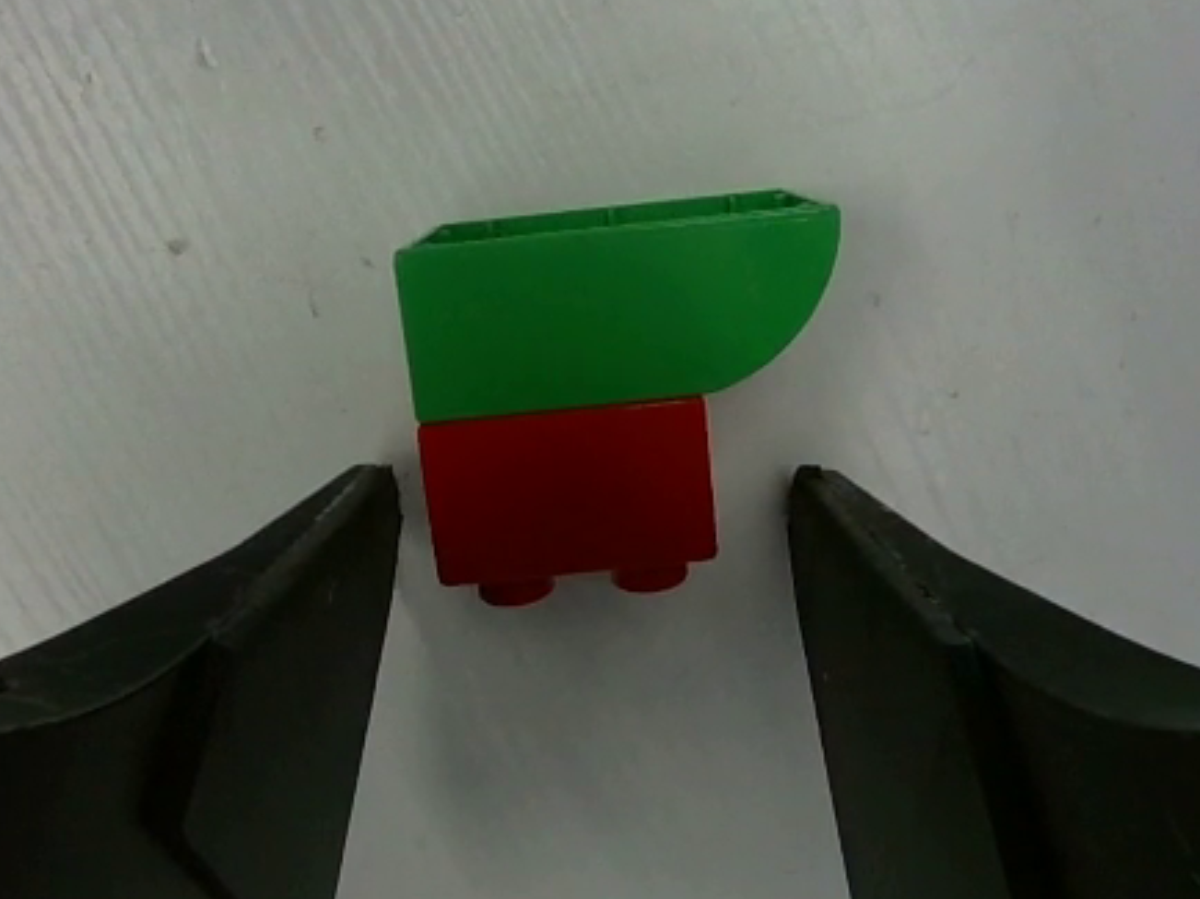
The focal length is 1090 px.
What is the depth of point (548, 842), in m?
0.162
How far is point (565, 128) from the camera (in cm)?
14.2
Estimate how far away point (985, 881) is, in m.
0.074
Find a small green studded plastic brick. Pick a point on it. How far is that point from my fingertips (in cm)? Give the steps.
Where the fingertips would meet: at (588, 491), depth ≈ 14.9 cm
Small green studded plastic brick: at (626, 302), depth ≈ 11.4 cm
Ahead = object depth − fingertip depth = 11.4 − 14.9 = -3.5 cm
Right of the fingertips ≈ 0.4 cm
Down from the fingertips ≈ -2.5 cm
Distance = √(ahead² + right² + down²) = √((-3.5)² + 0.4² + (-2.5)²) = 4.3 cm
